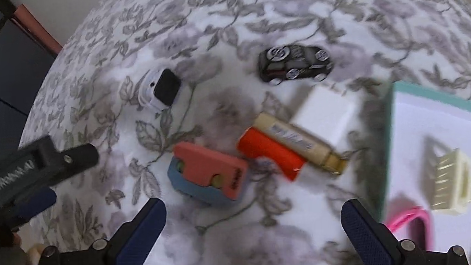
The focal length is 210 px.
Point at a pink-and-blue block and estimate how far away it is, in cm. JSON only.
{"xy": [210, 174], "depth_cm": 16.4}
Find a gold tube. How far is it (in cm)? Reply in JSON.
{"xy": [299, 143], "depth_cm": 15.6}
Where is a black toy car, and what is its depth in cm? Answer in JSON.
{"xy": [296, 63], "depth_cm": 17.9}
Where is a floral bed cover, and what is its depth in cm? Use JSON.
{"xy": [282, 9], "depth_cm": 23.4}
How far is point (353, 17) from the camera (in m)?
0.209
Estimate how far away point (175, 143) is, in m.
0.203
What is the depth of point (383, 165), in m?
0.153
